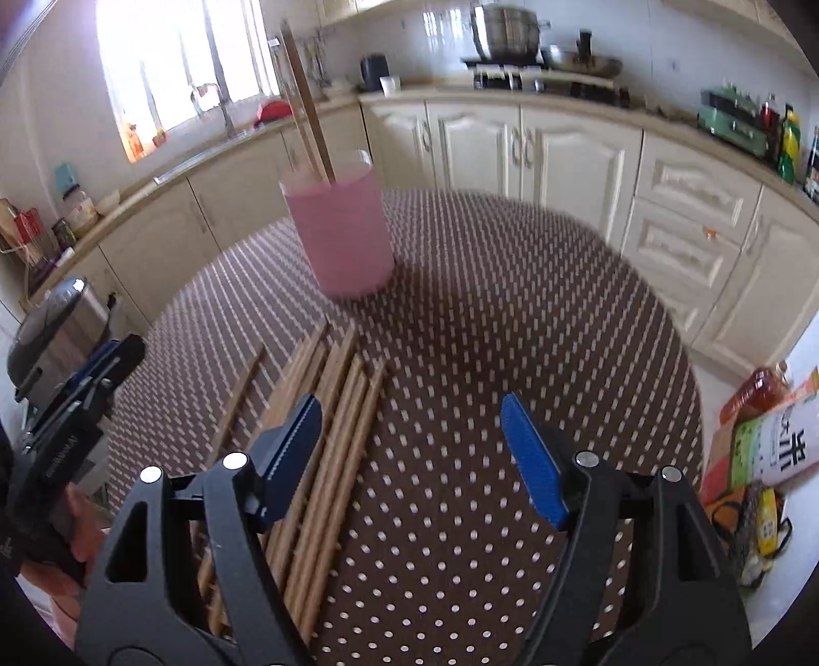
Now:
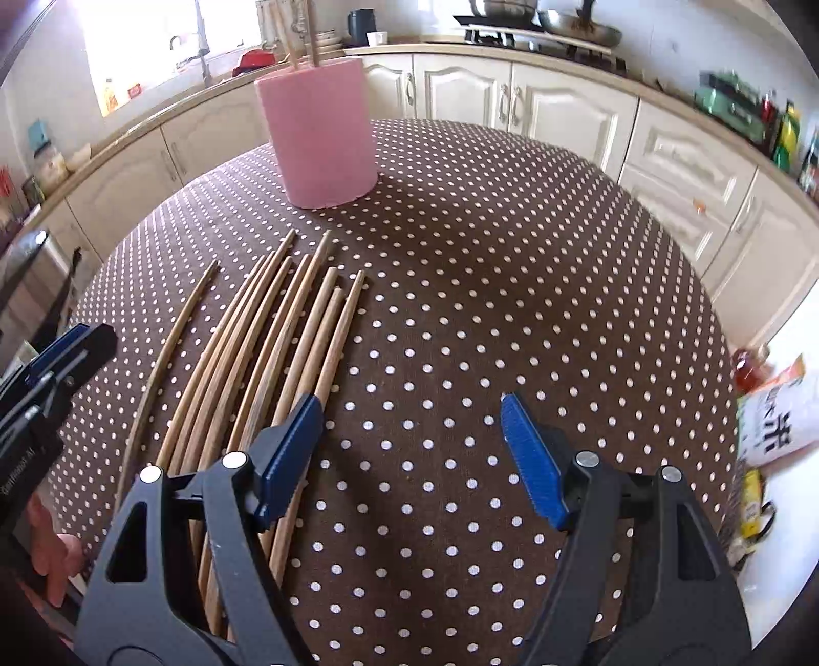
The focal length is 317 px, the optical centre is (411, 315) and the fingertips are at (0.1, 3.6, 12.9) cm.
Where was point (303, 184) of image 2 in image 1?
[330, 276]
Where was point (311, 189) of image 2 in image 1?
[337, 280]
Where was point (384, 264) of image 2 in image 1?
[401, 354]
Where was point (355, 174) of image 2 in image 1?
[374, 268]
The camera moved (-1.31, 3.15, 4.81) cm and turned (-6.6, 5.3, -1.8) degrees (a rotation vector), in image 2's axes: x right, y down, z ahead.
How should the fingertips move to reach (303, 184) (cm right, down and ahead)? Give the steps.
Same point in image 1: (330, 276)
Lens distortion: too large to triangulate
Estimated depth: about 21.6 cm
Right of the camera: about -8.2 cm
Down from the camera: about -10.0 cm
From the fingertips = (right, down, depth) - fingertips = (-8.2, -10.0, 21.6) - (0.1, 3.6, 12.9) = (-8.3, -13.6, 8.7) cm
Between the fingers? no
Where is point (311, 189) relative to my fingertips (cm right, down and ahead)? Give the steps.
Same point in image 1: (337, 280)
Lens distortion: too large to triangulate
Estimated depth: about 21.9 cm
Right of the camera: about -7.6 cm
Down from the camera: about -9.6 cm
From the fingertips = (right, down, depth) - fingertips = (-7.6, -9.6, 21.9) - (0.1, 3.6, 12.9) = (-7.7, -13.2, 9.0) cm
Between the fingers? no
